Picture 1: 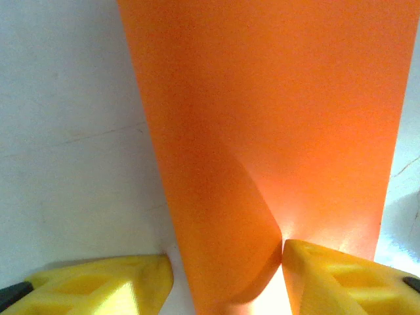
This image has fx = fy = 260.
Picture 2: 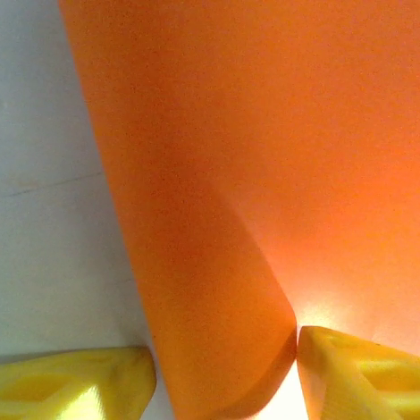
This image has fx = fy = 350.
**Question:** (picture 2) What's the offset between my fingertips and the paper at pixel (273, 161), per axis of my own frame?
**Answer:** To bring the fingertips to the paper at pixel (273, 161), the gripper must move 0.5 in to the right, 2.0 in up and 0.1 in forward.

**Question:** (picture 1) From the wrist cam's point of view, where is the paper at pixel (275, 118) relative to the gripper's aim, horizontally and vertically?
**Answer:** The end effector points straight at the paper at pixel (275, 118) after shifting 0.7 in to the right and 2.0 in up.

